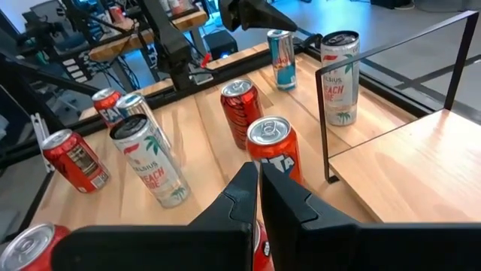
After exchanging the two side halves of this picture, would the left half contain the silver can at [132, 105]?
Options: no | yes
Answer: no
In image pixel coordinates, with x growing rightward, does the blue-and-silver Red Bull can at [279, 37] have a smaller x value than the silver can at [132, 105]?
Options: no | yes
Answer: no
